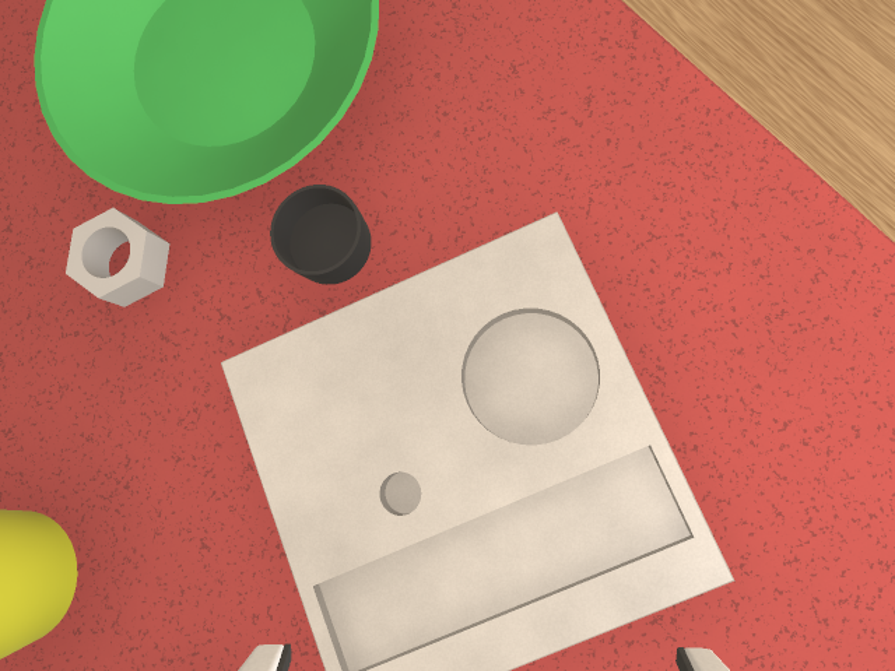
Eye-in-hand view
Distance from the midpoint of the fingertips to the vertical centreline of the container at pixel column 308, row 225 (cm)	14
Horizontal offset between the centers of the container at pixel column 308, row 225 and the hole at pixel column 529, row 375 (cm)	10
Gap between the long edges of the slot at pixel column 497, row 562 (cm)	3
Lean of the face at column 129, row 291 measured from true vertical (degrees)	1
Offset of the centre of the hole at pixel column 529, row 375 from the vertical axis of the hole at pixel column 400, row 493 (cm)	6
